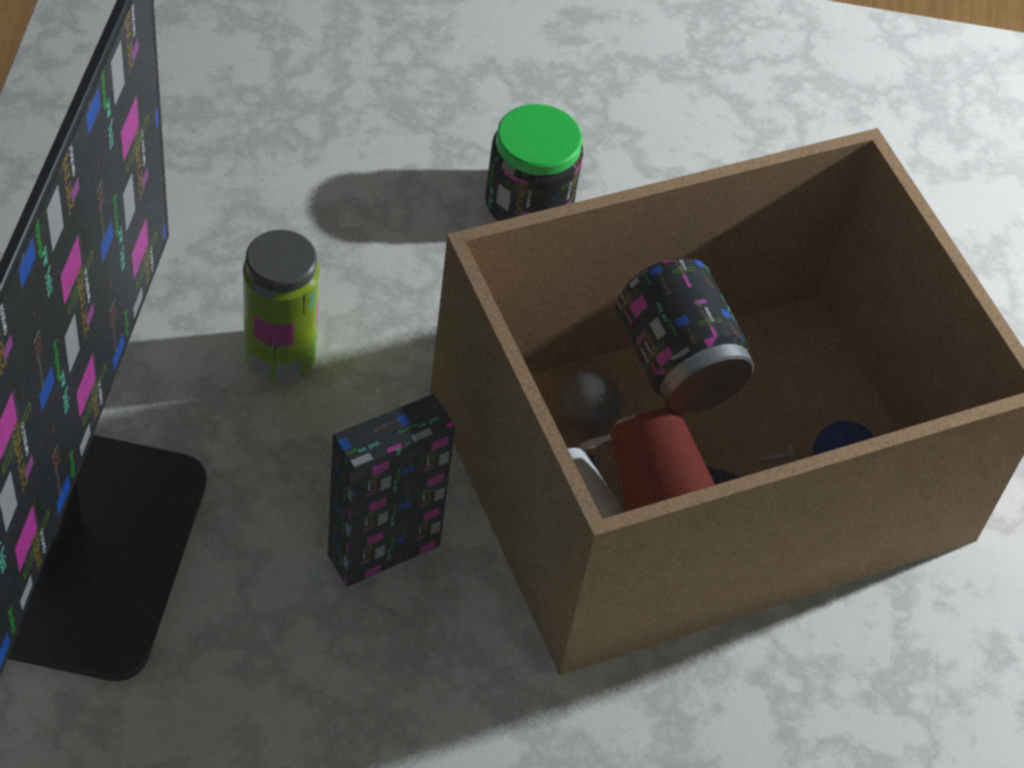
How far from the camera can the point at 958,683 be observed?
5.465ft

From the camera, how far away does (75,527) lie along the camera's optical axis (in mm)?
1653

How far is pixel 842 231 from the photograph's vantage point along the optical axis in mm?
1813

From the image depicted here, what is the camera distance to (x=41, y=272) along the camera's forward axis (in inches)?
53.42

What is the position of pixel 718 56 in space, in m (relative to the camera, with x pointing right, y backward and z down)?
(0.215, -2.074, -0.340)

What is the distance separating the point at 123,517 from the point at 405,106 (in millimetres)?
548

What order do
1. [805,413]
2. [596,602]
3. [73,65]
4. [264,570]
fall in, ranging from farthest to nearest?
1. [73,65]
2. [805,413]
3. [264,570]
4. [596,602]

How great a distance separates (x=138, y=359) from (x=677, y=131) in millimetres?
596

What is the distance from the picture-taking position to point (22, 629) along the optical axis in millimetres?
1600

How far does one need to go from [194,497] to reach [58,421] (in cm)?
22.4

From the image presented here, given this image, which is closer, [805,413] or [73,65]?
[805,413]

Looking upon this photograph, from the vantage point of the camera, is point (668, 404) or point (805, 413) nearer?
point (668, 404)

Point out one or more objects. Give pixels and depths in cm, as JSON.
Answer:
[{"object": "box", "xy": [389, 488], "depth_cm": 157.0}]

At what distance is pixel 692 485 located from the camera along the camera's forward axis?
1607mm

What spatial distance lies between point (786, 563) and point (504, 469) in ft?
0.797

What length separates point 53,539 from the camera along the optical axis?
159.3 cm

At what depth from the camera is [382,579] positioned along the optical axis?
5.480 ft

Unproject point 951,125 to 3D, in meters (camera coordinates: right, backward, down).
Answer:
(0.451, -2.048, -0.265)
